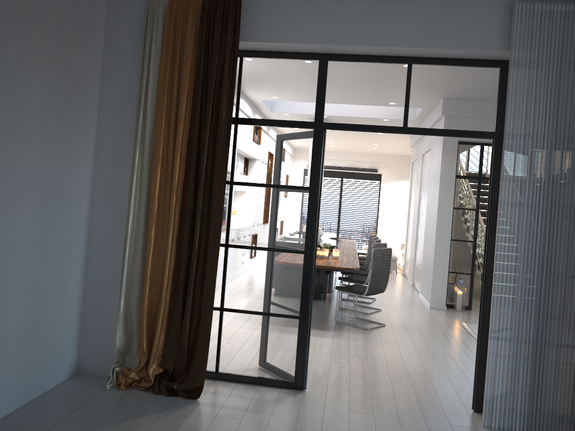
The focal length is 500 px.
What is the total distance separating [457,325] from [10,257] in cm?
565

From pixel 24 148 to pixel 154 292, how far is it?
138 centimetres

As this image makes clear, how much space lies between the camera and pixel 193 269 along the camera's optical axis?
3.71 metres

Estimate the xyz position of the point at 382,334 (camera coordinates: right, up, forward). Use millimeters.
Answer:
(1141, -1589, 6001)

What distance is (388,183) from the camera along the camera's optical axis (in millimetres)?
16253

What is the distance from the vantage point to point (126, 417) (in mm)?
3255

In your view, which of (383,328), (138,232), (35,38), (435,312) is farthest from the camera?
(435,312)

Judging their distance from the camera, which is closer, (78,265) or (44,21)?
(44,21)

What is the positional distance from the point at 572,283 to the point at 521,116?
1231 millimetres

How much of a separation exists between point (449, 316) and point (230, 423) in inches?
196

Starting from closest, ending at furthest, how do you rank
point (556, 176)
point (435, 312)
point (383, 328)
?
1. point (556, 176)
2. point (383, 328)
3. point (435, 312)

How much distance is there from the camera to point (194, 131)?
3789 millimetres

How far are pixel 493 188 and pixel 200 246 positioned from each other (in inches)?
89.7

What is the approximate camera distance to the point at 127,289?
12.6ft

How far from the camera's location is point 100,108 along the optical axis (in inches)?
157

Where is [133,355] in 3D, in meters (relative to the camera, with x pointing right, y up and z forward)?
(-1.19, -1.19, 3.87)

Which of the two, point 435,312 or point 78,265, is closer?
point 78,265

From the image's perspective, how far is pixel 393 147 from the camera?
1435cm

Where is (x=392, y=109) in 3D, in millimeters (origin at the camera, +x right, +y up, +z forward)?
(824, 735, 3917)

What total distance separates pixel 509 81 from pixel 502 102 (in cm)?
26

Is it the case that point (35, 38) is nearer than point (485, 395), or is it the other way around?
point (35, 38)

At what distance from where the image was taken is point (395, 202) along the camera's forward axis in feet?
53.2

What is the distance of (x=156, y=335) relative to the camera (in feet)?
12.2
